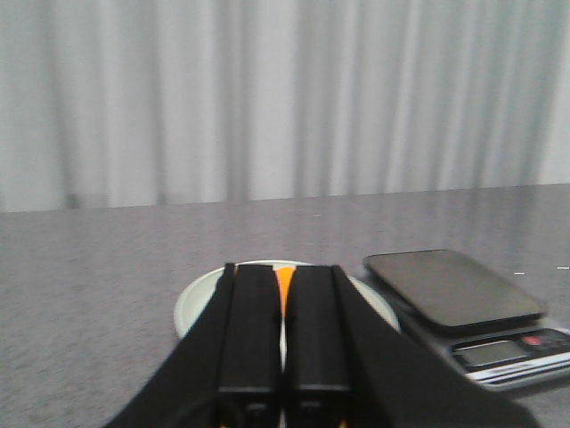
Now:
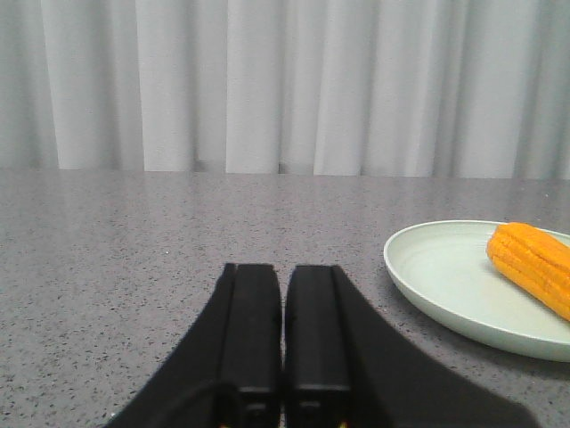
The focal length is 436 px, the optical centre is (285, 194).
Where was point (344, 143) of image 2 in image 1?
[140, 175]
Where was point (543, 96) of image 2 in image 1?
[313, 130]
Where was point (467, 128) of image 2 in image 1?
[254, 158]
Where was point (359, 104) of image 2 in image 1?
[153, 137]
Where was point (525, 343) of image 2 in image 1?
hidden
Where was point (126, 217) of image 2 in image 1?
out of view
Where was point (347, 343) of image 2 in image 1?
on the gripper
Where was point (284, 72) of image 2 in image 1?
[68, 103]
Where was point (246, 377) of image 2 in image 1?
on the gripper
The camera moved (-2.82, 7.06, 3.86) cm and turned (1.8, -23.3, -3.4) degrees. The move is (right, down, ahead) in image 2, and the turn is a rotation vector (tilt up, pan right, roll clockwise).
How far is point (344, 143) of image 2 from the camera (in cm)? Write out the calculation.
Match in image 1: (140, 175)
Lens distortion: small
Corrected for the turn = (140, 175) rotated by (-1.8, 23.3, 3.4) degrees = (323, 186)
Shift in y = 186 - 143 = 43 px
Pixels from centre = 186 - 194 = -8 px
Depth = (focal length * move down - pixels from centre * move ahead) / shift = (436 * 7.06 - (-8) * 3.86) / 43 = (3078.16 - (-30.88)) / 43 = 3109.04 / 43 = 72.3 cm
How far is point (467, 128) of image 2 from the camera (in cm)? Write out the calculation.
Match in image 1: (254, 158)
Lens distortion: small
Corrected for the turn = (254, 158) rotated by (-1.8, 23.3, 3.4) degrees = (439, 174)
Shift in y = 174 - 128 = 46 px
Pixels from centre = 174 - 194 = -20 px
Depth = (focal length * move down - pixels from centre * move ahead) / shift = (436 * 7.06 - (-20) * 3.86) / 46 = (3078.16 - (-77.2)) / 46 = 3155.36 / 46 = 68.6 cm
